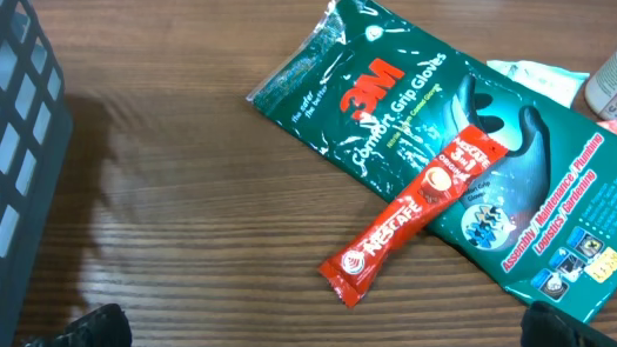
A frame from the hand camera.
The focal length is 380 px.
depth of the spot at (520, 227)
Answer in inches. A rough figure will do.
About 10 inches from the camera.

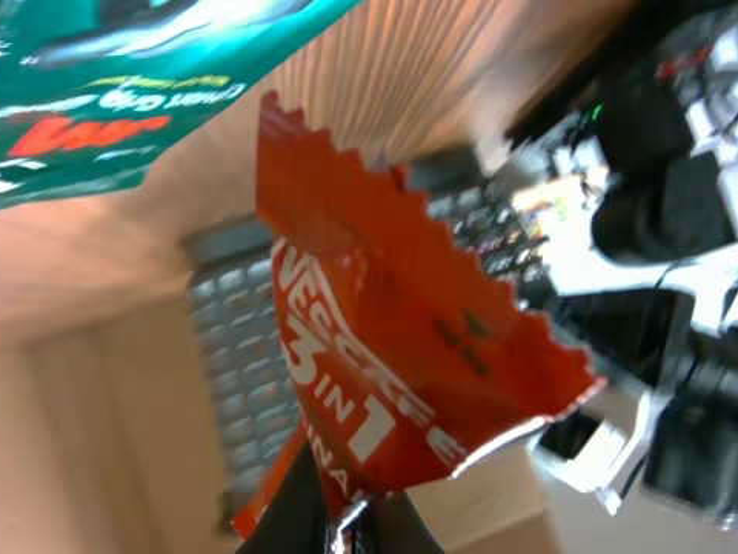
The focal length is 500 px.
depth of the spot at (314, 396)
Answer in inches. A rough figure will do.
About 3 inches from the camera.

